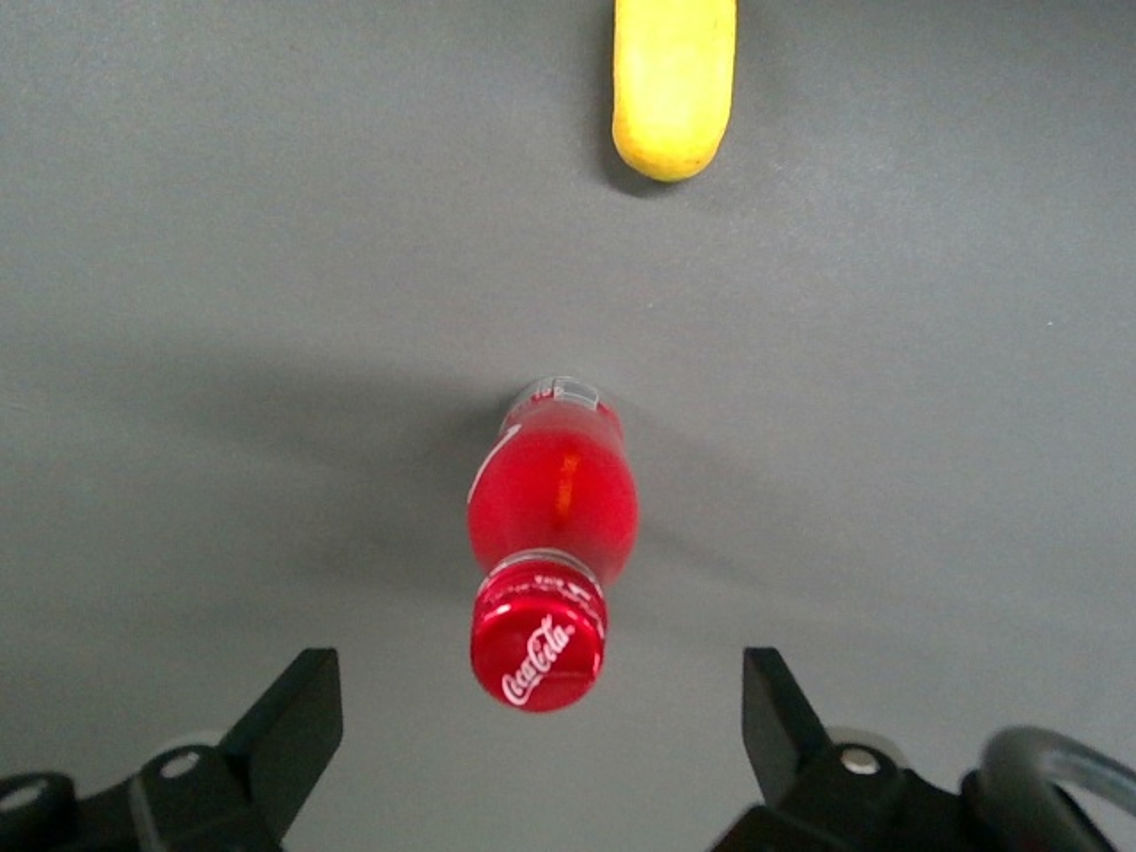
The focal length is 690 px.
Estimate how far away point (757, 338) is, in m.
0.296
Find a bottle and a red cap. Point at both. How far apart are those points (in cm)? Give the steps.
Bottle: pixel (554, 504), depth ≈ 16.6 cm
Red cap: pixel (538, 634), depth ≈ 12.5 cm
Offset in the image plane ≈ 1.9 cm
Depth offset = 16.6 − 12.5 = 4.1 cm
Total distance = √(offset in the image plane² + depth offset²) = √(1.9² + 4.1²) = 4.5 cm
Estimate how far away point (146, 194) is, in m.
0.279
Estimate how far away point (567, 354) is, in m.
0.296
